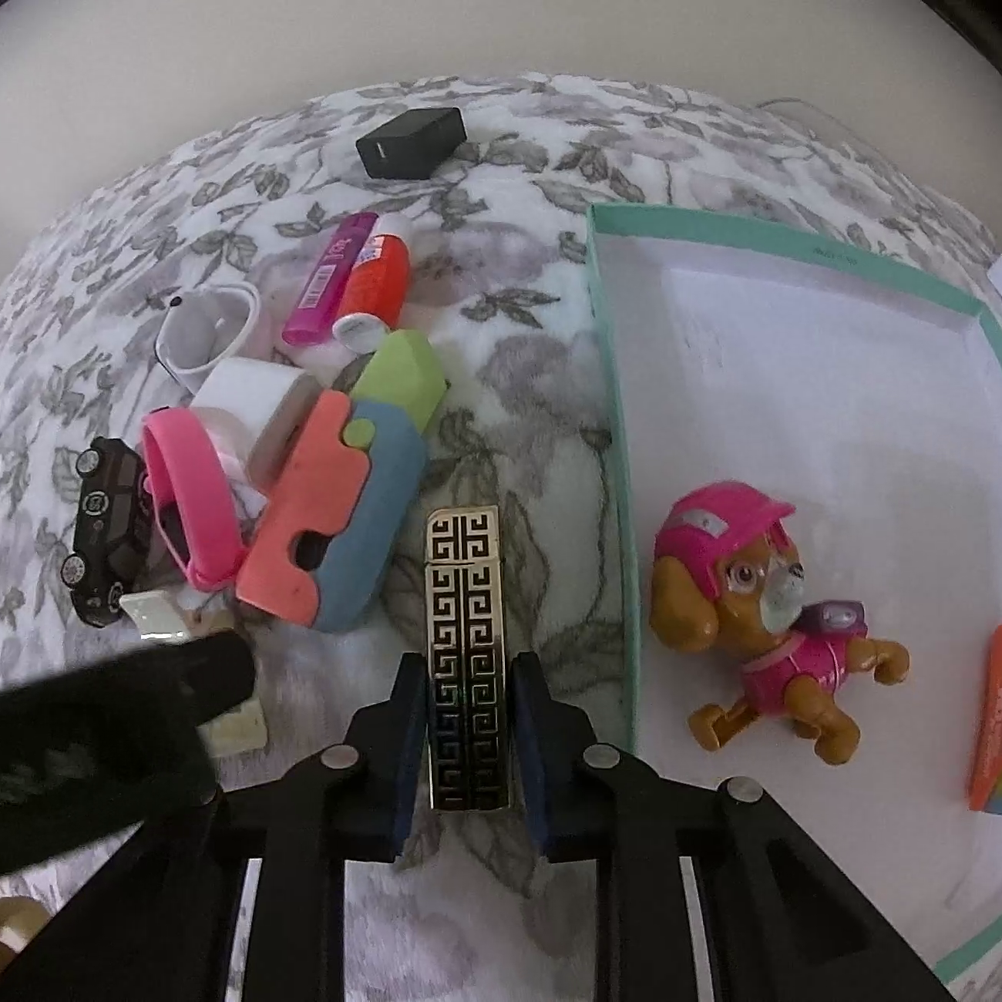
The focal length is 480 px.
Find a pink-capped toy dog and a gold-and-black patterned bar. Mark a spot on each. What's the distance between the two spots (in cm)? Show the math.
Pink-capped toy dog: pixel (757, 617), depth ≈ 9.0 cm
Gold-and-black patterned bar: pixel (465, 586), depth ≈ 12.3 cm
Gap across the image ≈ 6.5 cm
Depth gap = 12.3 − 9.0 = 3.3 cm
Distance = √(gap across the image² + depth gap²) = √(6.5² + 3.3²) = 7.3 cm
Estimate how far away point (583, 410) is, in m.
0.150
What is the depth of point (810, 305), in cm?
14.6
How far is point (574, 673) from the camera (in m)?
0.128
